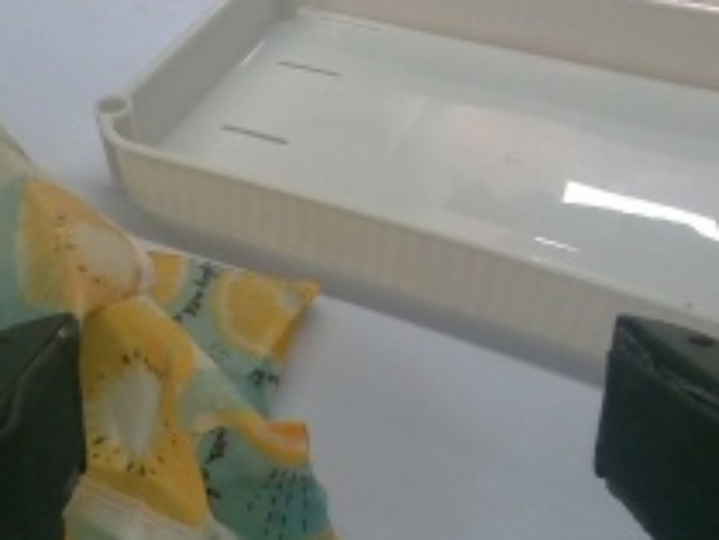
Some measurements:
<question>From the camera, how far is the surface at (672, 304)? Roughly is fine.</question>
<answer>10 inches</answer>
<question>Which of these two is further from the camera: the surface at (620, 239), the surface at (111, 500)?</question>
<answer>the surface at (620, 239)</answer>
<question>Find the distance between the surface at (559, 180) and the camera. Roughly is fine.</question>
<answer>14 inches</answer>
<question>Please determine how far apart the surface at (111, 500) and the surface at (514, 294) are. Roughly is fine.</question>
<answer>7 inches</answer>
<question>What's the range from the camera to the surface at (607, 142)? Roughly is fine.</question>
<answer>14 inches</answer>
